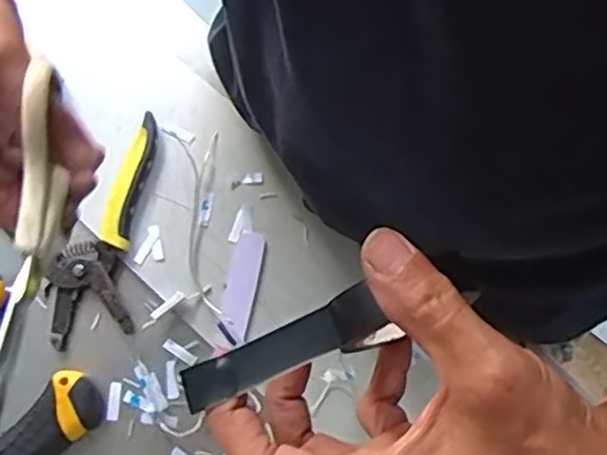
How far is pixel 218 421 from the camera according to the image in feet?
0.907

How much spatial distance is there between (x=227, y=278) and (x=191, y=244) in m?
0.036

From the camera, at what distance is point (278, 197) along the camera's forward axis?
509 mm

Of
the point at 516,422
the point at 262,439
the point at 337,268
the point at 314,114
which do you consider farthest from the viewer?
the point at 337,268

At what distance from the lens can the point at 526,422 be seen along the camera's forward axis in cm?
22.9

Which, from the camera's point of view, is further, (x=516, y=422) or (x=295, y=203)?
(x=295, y=203)

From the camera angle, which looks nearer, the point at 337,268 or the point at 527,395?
the point at 527,395

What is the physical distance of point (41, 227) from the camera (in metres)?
0.316

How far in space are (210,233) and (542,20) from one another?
310 millimetres

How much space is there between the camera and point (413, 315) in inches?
9.53

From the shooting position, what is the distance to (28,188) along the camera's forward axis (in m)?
0.315

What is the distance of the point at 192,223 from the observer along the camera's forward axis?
50.5 centimetres

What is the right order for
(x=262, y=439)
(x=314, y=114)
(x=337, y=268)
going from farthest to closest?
1. (x=337, y=268)
2. (x=314, y=114)
3. (x=262, y=439)

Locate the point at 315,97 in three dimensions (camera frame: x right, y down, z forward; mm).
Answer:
(6, -61, 329)

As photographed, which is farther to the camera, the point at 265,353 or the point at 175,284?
the point at 175,284

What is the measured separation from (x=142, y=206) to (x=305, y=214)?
0.117 meters

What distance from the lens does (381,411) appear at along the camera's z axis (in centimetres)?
30.6

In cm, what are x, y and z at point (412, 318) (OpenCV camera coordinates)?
(3.8, 3.1, 24.2)

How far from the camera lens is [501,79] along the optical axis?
0.269 m

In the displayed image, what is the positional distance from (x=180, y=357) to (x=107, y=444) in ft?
0.242

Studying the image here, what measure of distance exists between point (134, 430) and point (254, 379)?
0.766 ft

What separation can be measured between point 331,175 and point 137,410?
233 mm

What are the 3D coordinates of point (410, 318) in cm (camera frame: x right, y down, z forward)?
(3.7, 3.1, 24.2)
